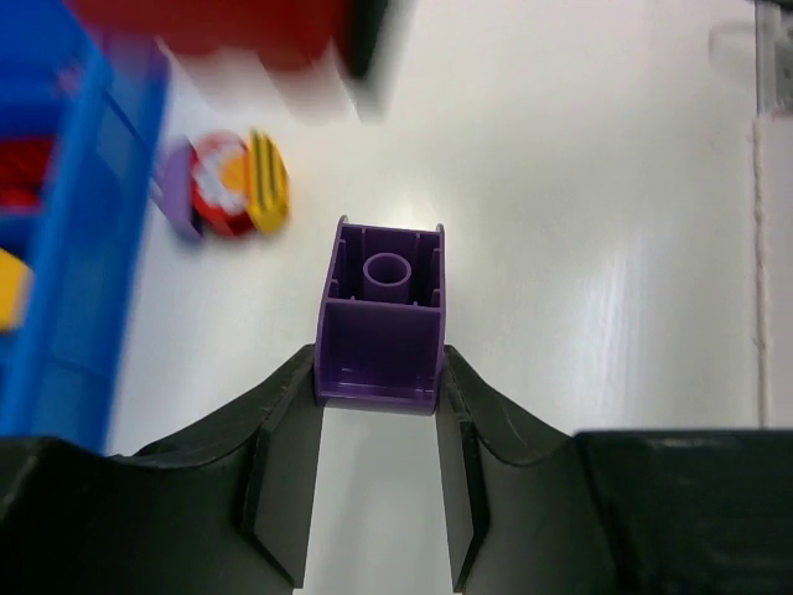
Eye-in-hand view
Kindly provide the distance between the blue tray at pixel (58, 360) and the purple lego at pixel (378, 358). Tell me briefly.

Looks like 20.5 centimeters.

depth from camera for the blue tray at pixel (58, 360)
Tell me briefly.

Depth: 24.6 centimeters.

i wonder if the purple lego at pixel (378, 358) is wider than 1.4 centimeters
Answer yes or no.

Yes.

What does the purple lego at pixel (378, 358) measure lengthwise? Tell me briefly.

5.2 centimeters or so.

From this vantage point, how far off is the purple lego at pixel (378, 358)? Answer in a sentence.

The purple lego at pixel (378, 358) sits about 13.1 centimeters away.

